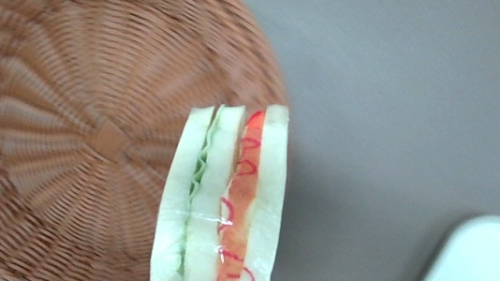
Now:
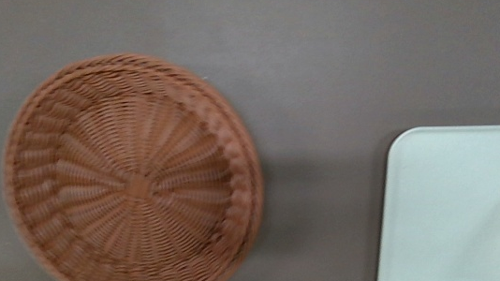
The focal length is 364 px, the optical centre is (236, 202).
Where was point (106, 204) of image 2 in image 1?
[56, 144]
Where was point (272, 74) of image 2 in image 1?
[350, 66]
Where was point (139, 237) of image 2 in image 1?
[83, 205]
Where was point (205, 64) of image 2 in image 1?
[268, 12]
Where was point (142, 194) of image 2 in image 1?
[108, 151]
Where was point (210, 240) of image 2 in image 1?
hidden
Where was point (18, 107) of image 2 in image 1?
out of view
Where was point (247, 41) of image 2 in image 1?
[338, 7]
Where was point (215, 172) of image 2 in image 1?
hidden
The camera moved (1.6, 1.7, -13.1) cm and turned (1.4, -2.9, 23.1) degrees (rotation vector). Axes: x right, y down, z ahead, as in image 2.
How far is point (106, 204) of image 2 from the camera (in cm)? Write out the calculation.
In image 1: (56, 144)
Lens distortion: small
Without the rotation = (56, 144) rotated by (-1.4, 2.9, -23.1) degrees = (72, 224)
Shift in x = 72 - 106 = -34 px
Pixels from centre = 72 - 236 = -164 px
Depth = (focal length * move right - pixels from centre * move ahead) / shift = (364 * 1.6 - (-164) * (-13.1)) / (-34) = (582.4 - 2148.4) / (-34) = -1566 / (-34) = 46.1 cm
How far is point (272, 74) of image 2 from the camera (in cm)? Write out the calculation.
In image 1: (350, 66)
Lens distortion: small
Without the rotation = (350, 66) rotated by (-1.4, 2.9, -23.1) degrees = (307, 37)
Shift in y = 37 - 74 = -37 px
Pixels from centre = 37 - 202 = -165 px
Depth = (focal length * move down - pixels from centre * move ahead) / shift = (364 * 1.7 - (-165) * (-13.1)) / (-37) = (618.8 - 2161.5) / (-37) = -1542.7 / (-37) = 41.7 cm
